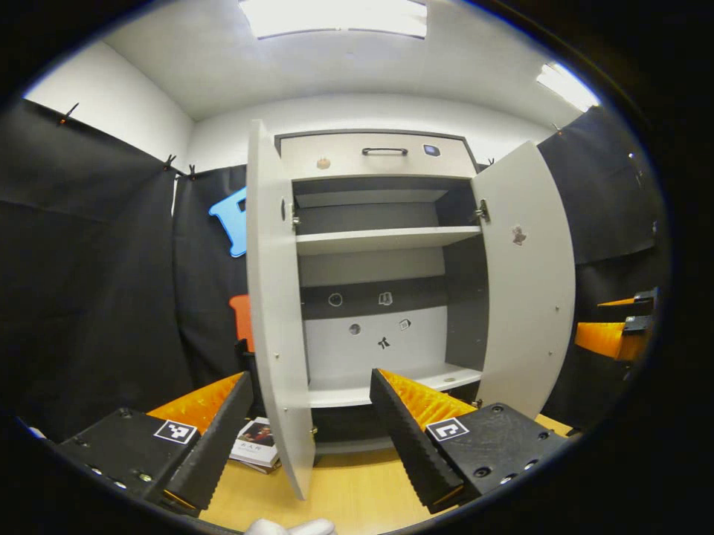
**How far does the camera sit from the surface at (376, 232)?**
Around 0.495 m.

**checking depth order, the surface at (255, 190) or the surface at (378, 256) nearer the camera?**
The surface at (255, 190).

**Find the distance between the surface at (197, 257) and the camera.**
Around 0.829 m.

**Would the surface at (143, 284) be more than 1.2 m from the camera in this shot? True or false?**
False.

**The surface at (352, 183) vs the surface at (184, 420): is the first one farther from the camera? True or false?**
True.

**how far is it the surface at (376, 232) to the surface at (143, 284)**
Around 0.829 m.

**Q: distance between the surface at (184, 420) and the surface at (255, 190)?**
Around 0.253 m.

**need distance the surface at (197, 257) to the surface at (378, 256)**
Around 0.733 m.

